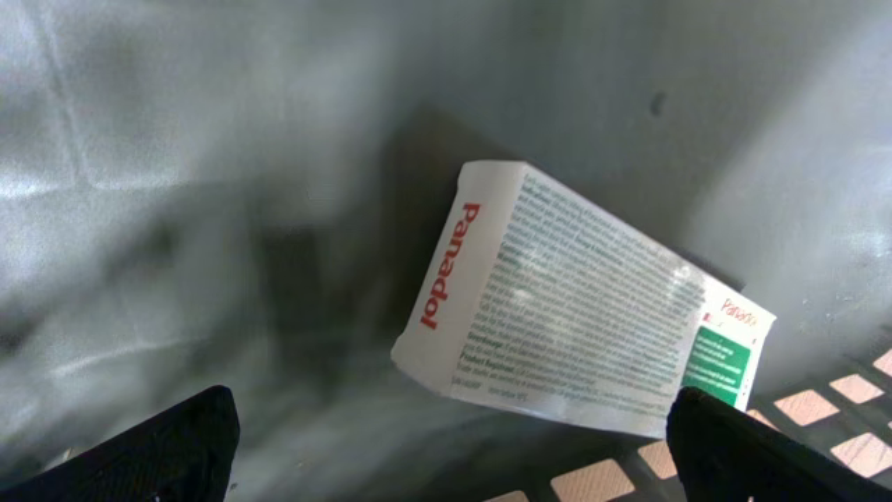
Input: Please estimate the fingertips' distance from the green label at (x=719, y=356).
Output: 0.097 meters
